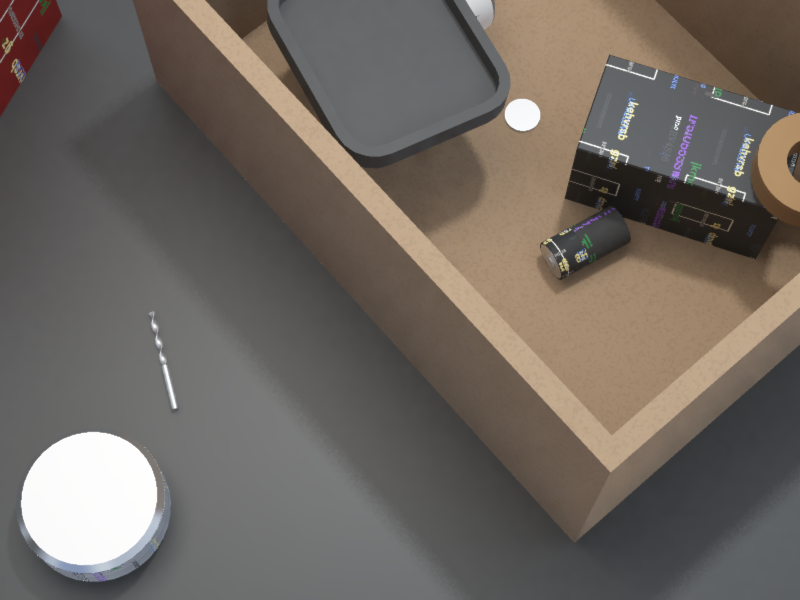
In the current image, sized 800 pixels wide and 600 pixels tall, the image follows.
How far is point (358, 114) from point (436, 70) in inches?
2.22

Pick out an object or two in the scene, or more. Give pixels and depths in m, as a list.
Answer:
- coin [522,115]: 1.032 m
- can [93,504]: 0.913 m

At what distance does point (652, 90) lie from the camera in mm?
957

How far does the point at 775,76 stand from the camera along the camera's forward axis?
1003 millimetres

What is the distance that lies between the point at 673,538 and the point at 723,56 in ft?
1.039

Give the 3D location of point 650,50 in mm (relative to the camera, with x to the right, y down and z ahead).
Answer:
(164, -163, 1050)

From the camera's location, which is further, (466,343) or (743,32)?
(743,32)

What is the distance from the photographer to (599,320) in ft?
3.234

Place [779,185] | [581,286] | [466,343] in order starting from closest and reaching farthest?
[466,343], [779,185], [581,286]

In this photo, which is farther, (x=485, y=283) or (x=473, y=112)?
(x=485, y=283)

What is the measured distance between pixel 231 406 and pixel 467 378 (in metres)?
0.161

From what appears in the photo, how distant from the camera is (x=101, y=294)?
99.4cm

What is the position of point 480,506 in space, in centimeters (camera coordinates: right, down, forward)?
(4.8, 12.2, 94.9)

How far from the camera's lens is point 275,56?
3.439 feet

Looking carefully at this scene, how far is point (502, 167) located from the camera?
40.20 inches

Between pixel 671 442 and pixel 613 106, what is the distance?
0.678 feet

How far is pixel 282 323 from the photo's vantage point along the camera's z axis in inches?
38.89

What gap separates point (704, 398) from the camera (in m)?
0.826
